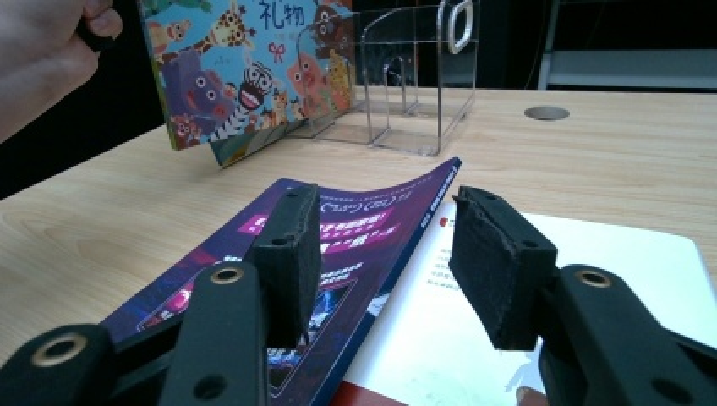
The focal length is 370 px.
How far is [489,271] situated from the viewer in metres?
0.086

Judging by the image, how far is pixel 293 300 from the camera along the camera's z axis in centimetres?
7.6

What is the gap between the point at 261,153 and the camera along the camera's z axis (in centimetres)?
44.7

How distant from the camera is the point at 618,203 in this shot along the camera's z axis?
0.927ft

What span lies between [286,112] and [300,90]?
36 millimetres

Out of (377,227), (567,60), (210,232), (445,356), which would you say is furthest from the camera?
(567,60)

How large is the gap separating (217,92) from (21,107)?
16.7 centimetres

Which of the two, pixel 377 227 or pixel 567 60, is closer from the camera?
pixel 377 227

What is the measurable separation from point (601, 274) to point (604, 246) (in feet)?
0.494

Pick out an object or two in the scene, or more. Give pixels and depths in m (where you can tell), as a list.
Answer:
- cartoon-covered book (246,68): 0.403 m
- white sheet (648,264): 0.180 m
- purple magazine (339,254): 0.244 m
- clear acrylic rack (415,93)

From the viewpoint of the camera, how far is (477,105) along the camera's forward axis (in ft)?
1.609

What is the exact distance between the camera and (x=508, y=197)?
308 mm

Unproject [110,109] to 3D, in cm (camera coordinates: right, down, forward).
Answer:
(-70.5, -26.8, 104.2)

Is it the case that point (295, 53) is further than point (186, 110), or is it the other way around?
point (295, 53)

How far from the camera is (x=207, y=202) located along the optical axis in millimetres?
364

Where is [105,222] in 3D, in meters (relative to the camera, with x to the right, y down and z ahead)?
(-0.246, 0.019, 0.356)

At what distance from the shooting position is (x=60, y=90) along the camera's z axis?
259 millimetres

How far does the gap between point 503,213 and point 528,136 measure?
1.156 ft
